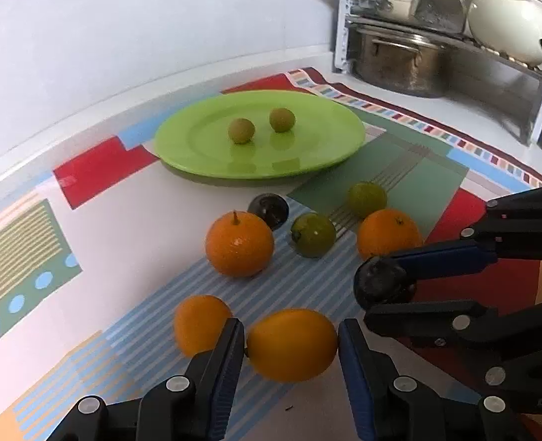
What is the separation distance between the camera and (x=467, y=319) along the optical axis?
3.66 inches

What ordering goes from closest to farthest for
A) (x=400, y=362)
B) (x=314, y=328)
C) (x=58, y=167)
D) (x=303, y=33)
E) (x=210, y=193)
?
(x=314, y=328) < (x=400, y=362) < (x=210, y=193) < (x=58, y=167) < (x=303, y=33)

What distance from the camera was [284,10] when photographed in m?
0.421

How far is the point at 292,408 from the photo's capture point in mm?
122

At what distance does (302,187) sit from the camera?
0.253m

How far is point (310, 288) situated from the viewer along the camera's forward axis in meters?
0.176

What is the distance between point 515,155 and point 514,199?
305 millimetres

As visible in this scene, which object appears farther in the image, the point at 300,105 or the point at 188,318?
the point at 300,105

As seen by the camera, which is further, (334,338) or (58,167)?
(58,167)

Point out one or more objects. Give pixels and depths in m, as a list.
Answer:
- orange (293, 344): 0.109 m

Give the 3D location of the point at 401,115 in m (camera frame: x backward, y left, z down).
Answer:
(-0.394, -0.183, -0.155)

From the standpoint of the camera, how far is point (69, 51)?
0.789 feet

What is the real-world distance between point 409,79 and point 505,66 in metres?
0.275

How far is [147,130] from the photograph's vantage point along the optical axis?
0.333 meters

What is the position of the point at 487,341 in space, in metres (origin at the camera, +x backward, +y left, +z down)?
(-0.080, -0.074, 0.040)

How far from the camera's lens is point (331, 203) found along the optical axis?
235 millimetres

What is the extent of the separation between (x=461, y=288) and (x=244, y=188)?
7.23 inches

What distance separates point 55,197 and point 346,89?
17.52 inches
